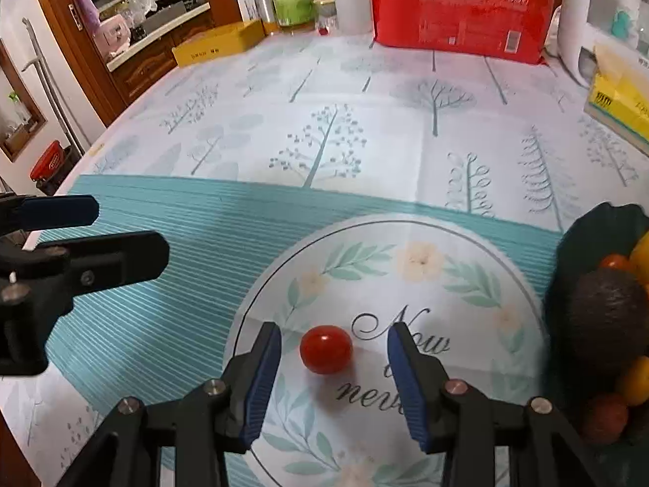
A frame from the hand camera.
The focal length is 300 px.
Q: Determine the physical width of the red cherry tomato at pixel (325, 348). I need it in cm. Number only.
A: 2.7
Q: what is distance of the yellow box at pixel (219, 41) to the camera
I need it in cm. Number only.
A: 44.2
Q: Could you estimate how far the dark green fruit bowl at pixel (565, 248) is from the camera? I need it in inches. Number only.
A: 5.8
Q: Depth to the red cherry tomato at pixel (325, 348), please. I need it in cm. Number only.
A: 14.4
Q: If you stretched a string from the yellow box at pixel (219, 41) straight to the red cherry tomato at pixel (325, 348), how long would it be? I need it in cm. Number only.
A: 58.4
